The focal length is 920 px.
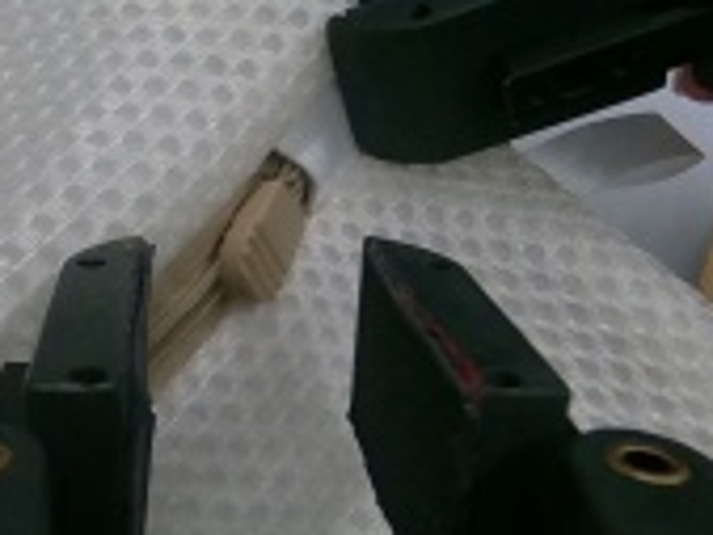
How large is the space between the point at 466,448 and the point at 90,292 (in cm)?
3.6

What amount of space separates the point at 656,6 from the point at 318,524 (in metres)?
0.08

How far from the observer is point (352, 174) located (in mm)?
143

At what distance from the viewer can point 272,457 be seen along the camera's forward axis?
116 mm

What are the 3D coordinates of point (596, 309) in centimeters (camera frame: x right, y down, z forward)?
(3.6, 0.7, 15.3)

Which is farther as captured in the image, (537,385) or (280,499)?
(280,499)

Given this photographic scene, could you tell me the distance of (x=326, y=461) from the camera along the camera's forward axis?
11.9 cm

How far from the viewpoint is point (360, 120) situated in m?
0.13

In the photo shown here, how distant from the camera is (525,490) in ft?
0.24

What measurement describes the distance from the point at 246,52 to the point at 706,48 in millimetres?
59

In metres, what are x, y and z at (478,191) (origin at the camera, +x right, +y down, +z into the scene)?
(0.019, -0.012, 0.156)

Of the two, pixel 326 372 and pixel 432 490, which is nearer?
pixel 432 490

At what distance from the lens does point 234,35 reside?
0.13 meters

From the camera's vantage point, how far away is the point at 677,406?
5.92 inches

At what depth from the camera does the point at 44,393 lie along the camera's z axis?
6.8 cm

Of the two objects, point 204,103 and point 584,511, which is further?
point 204,103

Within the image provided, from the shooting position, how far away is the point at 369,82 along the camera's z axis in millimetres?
127

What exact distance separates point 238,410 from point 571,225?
0.230 feet

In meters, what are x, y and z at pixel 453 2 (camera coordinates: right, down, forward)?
(0.012, -0.035, 0.127)
